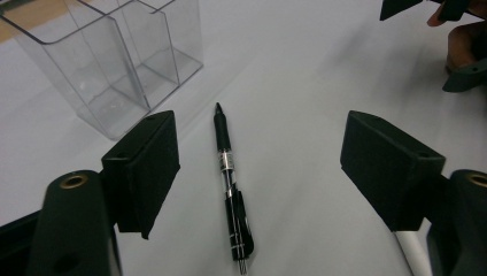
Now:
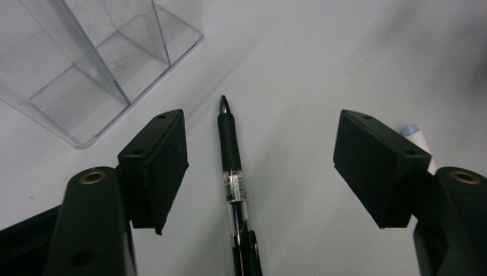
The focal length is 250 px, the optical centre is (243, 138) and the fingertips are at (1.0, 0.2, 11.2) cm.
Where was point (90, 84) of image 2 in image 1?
[122, 98]
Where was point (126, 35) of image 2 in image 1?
[149, 65]
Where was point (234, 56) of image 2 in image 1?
[226, 78]
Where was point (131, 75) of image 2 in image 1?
[151, 92]
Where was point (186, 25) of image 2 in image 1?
[190, 59]
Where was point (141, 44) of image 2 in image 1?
[159, 71]
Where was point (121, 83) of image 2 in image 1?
[145, 95]
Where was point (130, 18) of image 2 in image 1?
[152, 53]
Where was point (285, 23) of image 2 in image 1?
[264, 54]
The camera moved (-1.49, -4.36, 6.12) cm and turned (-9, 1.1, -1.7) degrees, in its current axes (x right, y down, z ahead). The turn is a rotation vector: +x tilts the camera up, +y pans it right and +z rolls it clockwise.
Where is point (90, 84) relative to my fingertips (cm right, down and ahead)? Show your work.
In image 1: (122, 98)
Lens distortion: small
With the camera's turn undone = (122, 98) rotated by (9, -1.1, 1.7) degrees = (113, 52)
Parallax in y = 52 - 84 = -32 px
Pixels from centre = 52 - 138 = -86 px
Depth = (focal length · move down - pixels from centre · move ahead) / parallax = (250 · (-4.36) - (-86) · 6.12) / (-32) = (-1090 - (-526.32)) / (-32) = -563.68 / (-32) = 17.6 cm
Right of the camera = (x - centre x) · depth / focal length = (90 - 243) · 17.6 / 250 = -10.8 cm
Down from the camera = (y - centre y) · depth / focal length = (84 - 138) · 17.6 / 250 = -3.8 cm
Offset = (right, down, depth) - fingertips = (-10.8, -3.8, 17.6) - (1.0, 0.2, 11.2) = (-11.8, -4.0, 6.4) cm
Would the fingertips close on that exact spot? no
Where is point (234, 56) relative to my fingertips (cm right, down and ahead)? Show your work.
In image 1: (226, 78)
Lens distortion: small
With the camera's turn undone = (226, 78) rotated by (9, -1.1, 1.7) degrees = (223, 34)
Parallax in y = 34 - 56 = -22 px
Pixels from centre = 34 - 138 = -104 px
Depth = (focal length · move down - pixels from centre · move ahead) / parallax = (250 · (-4.36) - (-104) · 6.12) / (-22) = (-1090 - (-636.48)) / (-22) = -453.52 / (-22) = 20.6 cm
Right of the camera = (x - centre x) · depth / focal length = (234 - 243) · 20.6 / 250 = -0.7 cm
Down from the camera = (y - centre y) · depth / focal length = (56 - 138) · 20.6 / 250 = -6.8 cm
Offset = (right, down, depth) - fingertips = (-0.7, -6.8, 20.6) - (1.0, 0.2, 11.2) = (-1.7, -7.0, 9.4) cm
Would the fingertips close on that exact spot? no
